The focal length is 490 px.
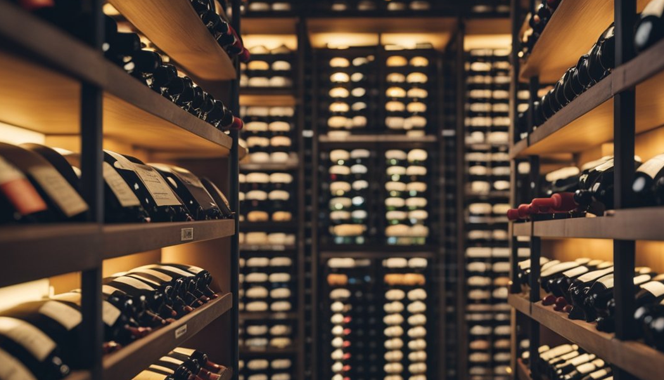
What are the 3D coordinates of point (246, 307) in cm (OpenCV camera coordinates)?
(-57, 79, 329)

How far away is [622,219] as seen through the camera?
3.46 feet

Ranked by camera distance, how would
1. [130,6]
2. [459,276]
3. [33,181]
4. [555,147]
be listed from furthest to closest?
[459,276]
[555,147]
[130,6]
[33,181]

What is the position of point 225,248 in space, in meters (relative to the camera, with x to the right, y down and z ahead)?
(-0.45, 0.25, 2.10)

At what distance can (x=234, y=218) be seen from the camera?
2.10 meters

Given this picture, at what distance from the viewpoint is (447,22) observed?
10.9ft

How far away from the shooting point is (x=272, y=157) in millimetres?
3385

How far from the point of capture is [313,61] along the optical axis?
3417mm

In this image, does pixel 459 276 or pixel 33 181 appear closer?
pixel 33 181

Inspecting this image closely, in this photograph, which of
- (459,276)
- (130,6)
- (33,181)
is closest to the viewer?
(33,181)

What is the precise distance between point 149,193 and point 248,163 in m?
2.01

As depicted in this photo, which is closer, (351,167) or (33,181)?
(33,181)

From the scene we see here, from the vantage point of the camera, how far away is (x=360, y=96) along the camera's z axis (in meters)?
3.40

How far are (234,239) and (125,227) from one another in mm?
1029

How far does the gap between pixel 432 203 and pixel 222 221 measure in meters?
1.86

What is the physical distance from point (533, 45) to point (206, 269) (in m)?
1.68

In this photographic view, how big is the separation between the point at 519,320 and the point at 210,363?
1503mm

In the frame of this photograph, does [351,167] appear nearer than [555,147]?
No

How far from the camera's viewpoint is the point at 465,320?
10.6 feet

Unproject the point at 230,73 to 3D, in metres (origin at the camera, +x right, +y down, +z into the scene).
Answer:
(-0.43, -0.49, 2.13)

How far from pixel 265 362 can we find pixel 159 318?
6.91 ft

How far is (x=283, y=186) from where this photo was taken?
337 centimetres

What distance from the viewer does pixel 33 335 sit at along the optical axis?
91 centimetres
